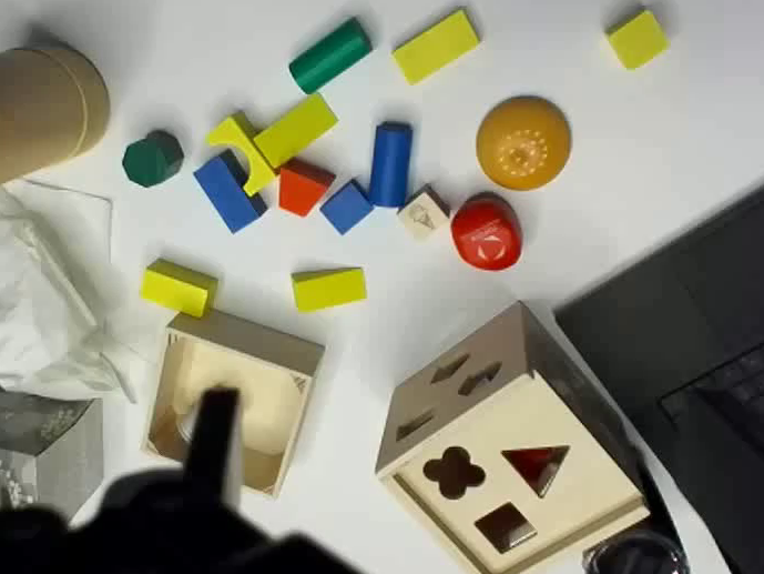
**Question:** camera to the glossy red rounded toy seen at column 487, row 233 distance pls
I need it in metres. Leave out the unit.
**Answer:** 0.625

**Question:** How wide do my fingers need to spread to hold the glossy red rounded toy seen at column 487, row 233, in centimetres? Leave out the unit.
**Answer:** 5.0

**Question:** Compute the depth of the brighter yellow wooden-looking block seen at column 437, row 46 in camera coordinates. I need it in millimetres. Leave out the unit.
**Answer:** 599

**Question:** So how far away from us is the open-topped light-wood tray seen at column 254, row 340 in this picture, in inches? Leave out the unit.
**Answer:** 27.8

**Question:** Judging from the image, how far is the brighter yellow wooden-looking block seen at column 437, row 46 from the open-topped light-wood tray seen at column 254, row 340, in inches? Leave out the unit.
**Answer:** 11.1

